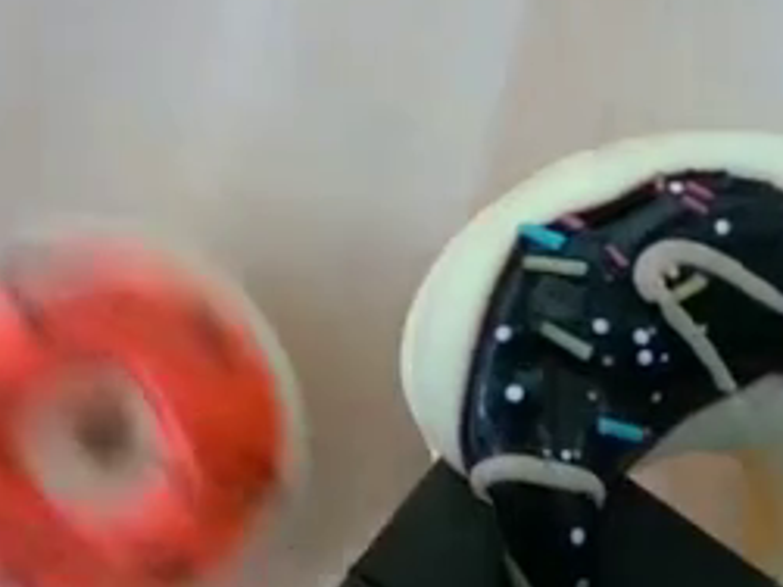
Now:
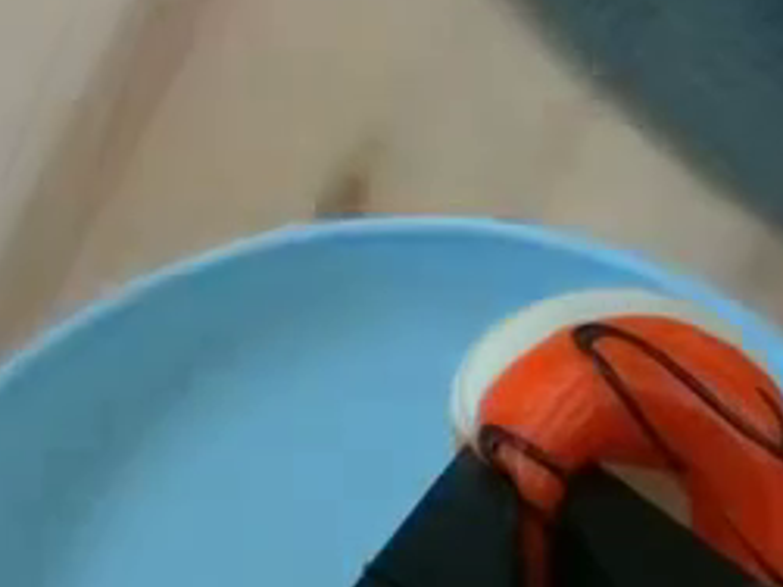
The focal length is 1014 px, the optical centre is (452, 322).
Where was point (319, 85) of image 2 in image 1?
out of view
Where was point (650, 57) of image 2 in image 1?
out of view
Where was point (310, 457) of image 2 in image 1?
out of view
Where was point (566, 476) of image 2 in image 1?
on the gripper
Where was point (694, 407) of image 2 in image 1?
moved
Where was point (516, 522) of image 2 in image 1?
on the gripper
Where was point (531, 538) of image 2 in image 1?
on the gripper
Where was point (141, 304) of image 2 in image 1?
out of view
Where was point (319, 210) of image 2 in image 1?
out of view
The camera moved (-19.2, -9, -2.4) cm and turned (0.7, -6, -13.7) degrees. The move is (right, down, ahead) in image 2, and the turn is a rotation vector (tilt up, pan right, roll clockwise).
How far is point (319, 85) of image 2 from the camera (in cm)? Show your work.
Match in image 1: out of view, so can't triangulate
Depth by eye ≈ 16.4 cm
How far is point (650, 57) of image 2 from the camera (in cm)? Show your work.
Match in image 1: out of view, so can't triangulate
Depth by eye ≈ 16.4 cm
